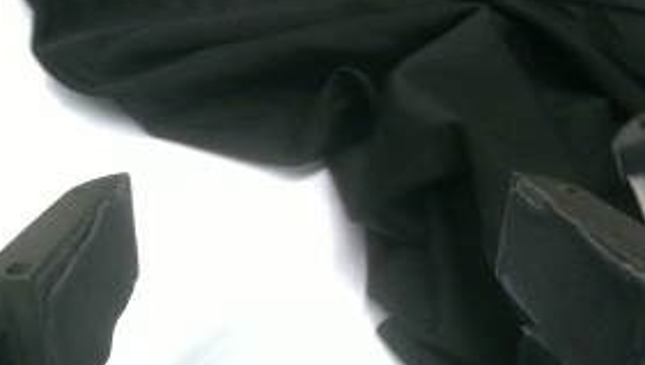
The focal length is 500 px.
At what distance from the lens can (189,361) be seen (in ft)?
0.454

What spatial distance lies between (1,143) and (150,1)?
83 mm

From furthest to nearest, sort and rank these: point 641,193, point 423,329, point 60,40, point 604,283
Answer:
1. point 641,193
2. point 60,40
3. point 423,329
4. point 604,283

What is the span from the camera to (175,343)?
14.0cm

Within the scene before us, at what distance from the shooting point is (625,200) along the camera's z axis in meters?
0.195

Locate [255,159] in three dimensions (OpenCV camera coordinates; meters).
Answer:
(-0.025, -0.008, 0.180)

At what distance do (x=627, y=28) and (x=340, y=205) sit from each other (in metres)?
0.185

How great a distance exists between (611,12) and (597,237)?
0.767ft

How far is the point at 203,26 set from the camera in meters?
0.191

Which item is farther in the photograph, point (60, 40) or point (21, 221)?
point (60, 40)

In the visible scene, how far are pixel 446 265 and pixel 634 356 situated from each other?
80 millimetres

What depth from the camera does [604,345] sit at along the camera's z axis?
0.073 metres

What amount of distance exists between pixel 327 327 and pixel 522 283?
0.076 meters

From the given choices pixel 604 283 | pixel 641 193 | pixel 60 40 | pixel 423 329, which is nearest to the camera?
pixel 604 283

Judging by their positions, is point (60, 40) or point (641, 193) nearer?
point (60, 40)

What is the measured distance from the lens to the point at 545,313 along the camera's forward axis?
8.4cm

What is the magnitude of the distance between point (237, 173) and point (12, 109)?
0.282ft

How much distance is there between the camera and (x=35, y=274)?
6.2cm

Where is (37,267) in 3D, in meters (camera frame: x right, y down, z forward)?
(-0.038, 0.011, 0.063)

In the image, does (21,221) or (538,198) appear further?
(21,221)

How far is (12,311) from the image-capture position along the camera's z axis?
61mm

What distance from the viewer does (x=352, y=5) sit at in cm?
21.7

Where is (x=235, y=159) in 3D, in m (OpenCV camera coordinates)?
(-0.032, -0.008, 0.179)
